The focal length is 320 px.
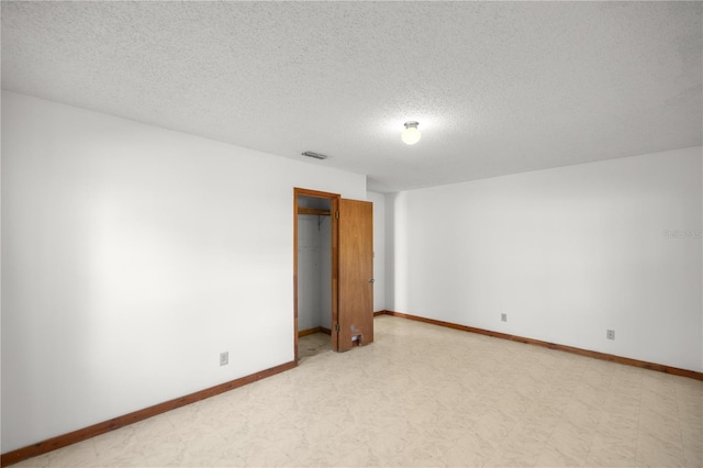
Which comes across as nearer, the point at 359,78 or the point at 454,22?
the point at 454,22

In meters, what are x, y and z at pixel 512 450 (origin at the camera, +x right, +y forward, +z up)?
(1.13, 2.28, -1.52)

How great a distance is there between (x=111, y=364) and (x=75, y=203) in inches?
49.8

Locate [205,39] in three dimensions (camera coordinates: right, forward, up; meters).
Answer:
(-0.73, 1.61, 0.97)

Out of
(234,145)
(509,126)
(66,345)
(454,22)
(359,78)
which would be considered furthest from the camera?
(234,145)

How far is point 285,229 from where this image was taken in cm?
381

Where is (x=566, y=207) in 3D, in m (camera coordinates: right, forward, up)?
(2.90, 4.37, 0.36)

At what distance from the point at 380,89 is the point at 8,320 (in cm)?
288

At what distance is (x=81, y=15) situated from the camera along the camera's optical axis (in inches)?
57.4

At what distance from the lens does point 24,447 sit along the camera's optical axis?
2.16m

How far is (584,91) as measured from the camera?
2180 millimetres

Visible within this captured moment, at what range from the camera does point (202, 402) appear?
9.75 ft

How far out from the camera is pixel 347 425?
2.59 meters

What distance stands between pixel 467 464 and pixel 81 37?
332 cm

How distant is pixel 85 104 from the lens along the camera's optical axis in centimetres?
239

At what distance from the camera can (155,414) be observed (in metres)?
2.73

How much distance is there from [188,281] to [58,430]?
1.31 meters

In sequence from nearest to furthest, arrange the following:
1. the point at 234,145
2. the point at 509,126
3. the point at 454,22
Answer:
the point at 454,22 → the point at 509,126 → the point at 234,145

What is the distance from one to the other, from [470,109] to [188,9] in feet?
6.35

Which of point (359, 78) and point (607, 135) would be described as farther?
point (607, 135)

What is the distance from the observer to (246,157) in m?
3.46

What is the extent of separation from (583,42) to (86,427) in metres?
4.04

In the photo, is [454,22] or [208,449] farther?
[208,449]
